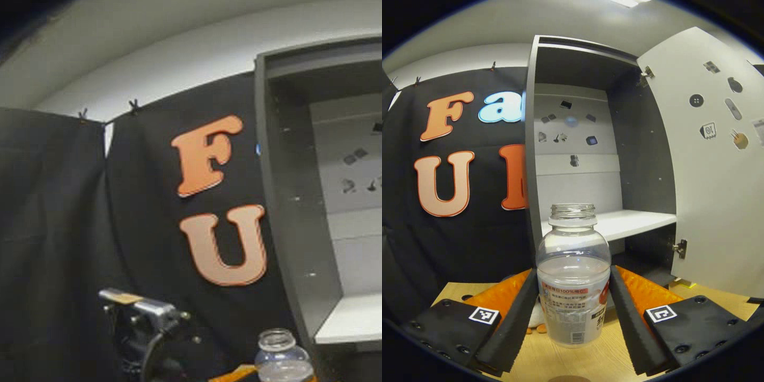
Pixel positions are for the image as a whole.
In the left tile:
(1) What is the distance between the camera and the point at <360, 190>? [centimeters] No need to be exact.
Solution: 68 centimeters.
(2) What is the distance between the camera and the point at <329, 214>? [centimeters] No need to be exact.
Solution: 72 centimeters.
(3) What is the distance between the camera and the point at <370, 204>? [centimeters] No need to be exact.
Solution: 66 centimeters.
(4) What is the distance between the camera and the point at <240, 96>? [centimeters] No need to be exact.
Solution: 95 centimeters.
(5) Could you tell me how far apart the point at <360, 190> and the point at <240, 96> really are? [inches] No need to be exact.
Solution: 20 inches.
